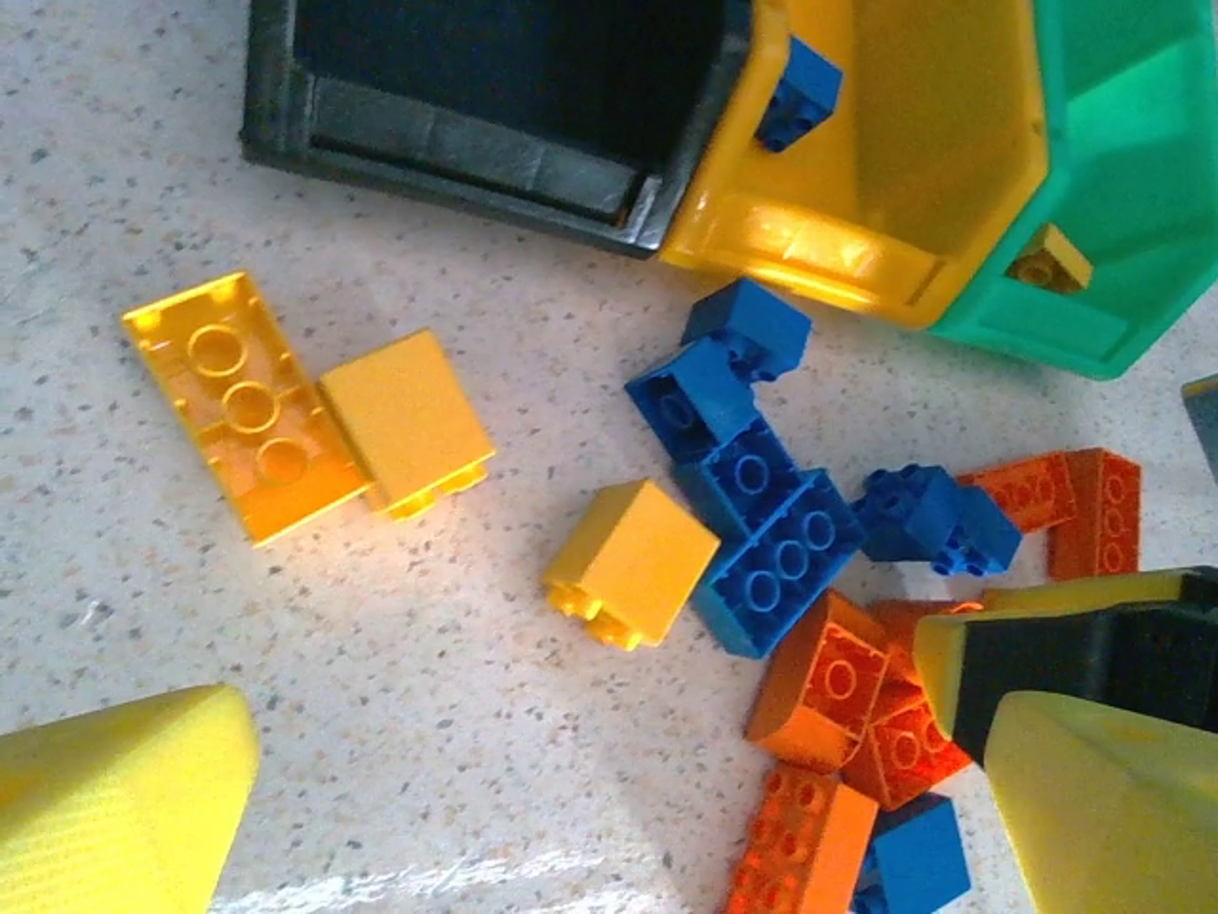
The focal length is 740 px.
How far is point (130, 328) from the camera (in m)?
0.17
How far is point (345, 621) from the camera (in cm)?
20.7
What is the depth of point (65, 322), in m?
0.19
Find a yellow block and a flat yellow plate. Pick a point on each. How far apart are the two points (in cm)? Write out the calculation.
Yellow block: pixel (408, 417), depth ≈ 19.1 cm
Flat yellow plate: pixel (242, 400), depth ≈ 18.5 cm
Gap across the image ≈ 4.1 cm
Depth gap = 19.1 − 18.5 = 0.6 cm
Total distance = √(gap across the image² + depth gap²) = √(4.1² + 0.6²) = 4.1 cm
